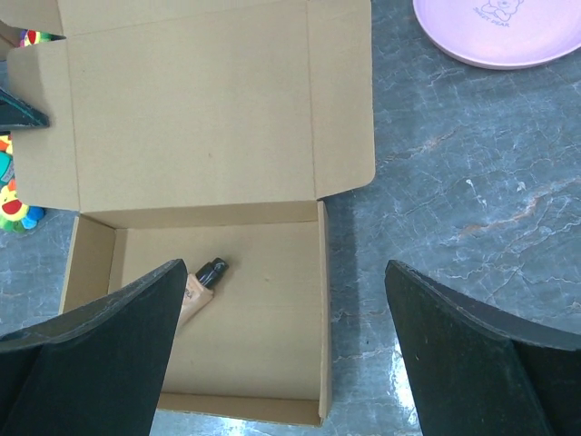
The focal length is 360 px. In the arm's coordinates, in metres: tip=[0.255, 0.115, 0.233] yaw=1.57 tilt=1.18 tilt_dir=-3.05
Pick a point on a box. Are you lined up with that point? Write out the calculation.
Box: at (209, 118)
Going straight down, the gripper lands at: (328, 299)
Error right in the image ≈ -0.100 m
Error up in the image ≈ 0.162 m
Image right, in the arm's axes = (cos(yaw), sin(yaw)) = (cos(1.57), sin(1.57)) = (0.001, 1.000)
Image up, in the arm's axes = (-sin(yaw), cos(yaw)) = (-1.000, 0.001)
Move = error right * image right + error up * image up = -0.100 * (0.001, 1.000) + 0.162 * (-1.000, 0.001) = (-0.162, -0.100) m
Target = tip + move = (0.255, 0.115) + (-0.162, -0.100) = (0.093, 0.015) m
Distance to move = sqrt((-0.162)^2 + (-0.100)^2) = 0.190 m
Lined up (within 0.02 m)? 0.190 >= 0.02, so no
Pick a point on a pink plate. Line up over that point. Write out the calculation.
Pink plate: at (487, 34)
Going straight down, the gripper lands at: (328, 299)
Error right in the image ≈ 0.184 m
Error up in the image ≈ 0.288 m
Image right, in the arm's axes = (cos(yaw), sin(yaw)) = (cos(1.57), sin(1.57)) = (0.001, 1.000)
Image up, in the arm's axes = (-sin(yaw), cos(yaw)) = (-1.000, 0.001)
Move = error right * image right + error up * image up = 0.184 * (0.001, 1.000) + 0.288 * (-1.000, 0.001) = (-0.288, 0.184) m
Target = tip + move = (0.255, 0.115) + (-0.288, 0.184) = (-0.033, 0.299) m
Distance to move = sqrt((-0.288)^2 + 0.184^2) = 0.342 m
Lined up before the move (within 0.02 m)? 0.342 >= 0.02, so no
